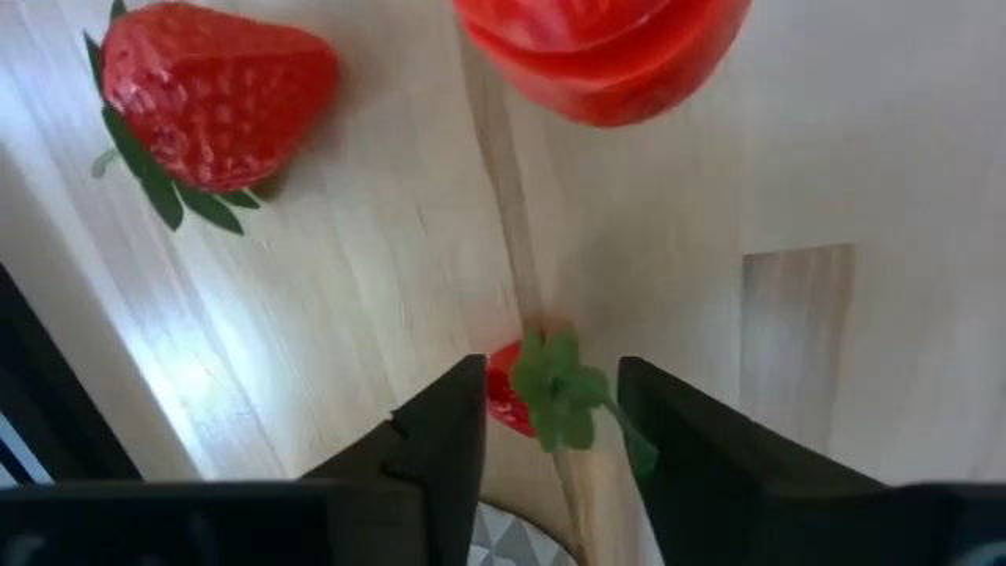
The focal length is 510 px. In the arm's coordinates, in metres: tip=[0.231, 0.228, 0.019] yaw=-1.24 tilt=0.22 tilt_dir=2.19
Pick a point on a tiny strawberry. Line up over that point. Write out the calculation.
Tiny strawberry: pixel (511, 392)
Going straight down, the gripper lands at: (554, 376)
Error right in the image ≈ -0.009 m
Error up in the image ≈ -0.002 m
Image right, in the arm's axes = (cos(yaw), sin(yaw)) = (cos(-1.24), sin(-1.24)) = (0.325, -0.946)
Image up, in the arm's axes = (-sin(yaw), cos(yaw)) = (0.946, 0.325)
Move = error right * image right + error up * image up = -0.009 * (0.325, -0.946) + (-0.002) * (0.946, 0.325) = (-0.005, 0.008) m
Goal = tip + move = (0.231, 0.228) + (-0.005, 0.008) = (0.226, 0.236) m
Distance to move = sqrt((-0.005)^2 + 0.008^2) = 0.009 m
Lined up already (within 0.02 m)? 0.009 < 0.02, so yes
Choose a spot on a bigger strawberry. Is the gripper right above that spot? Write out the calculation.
Bigger strawberry: pixel (212, 96)
Going straight down, the gripper lands at: (554, 376)
Error right in the image ≈ -0.055 m
Error up in the image ≈ 0.057 m
Image right, in the arm's axes = (cos(yaw), sin(yaw)) = (cos(-1.24), sin(-1.24)) = (0.325, -0.946)
Image up, in the arm's axes = (-sin(yaw), cos(yaw)) = (0.946, 0.325)
Move = error right * image right + error up * image up = -0.055 * (0.325, -0.946) + 0.057 * (0.946, 0.325) = (0.036, 0.071) m
Goal = tip + move = (0.231, 0.228) + (0.036, 0.071) = (0.267, 0.299) m
Distance to move = sqrt(0.036^2 + 0.071^2) = 0.080 m
Lined up (within 0.02 m)? 0.080 >= 0.02, so no
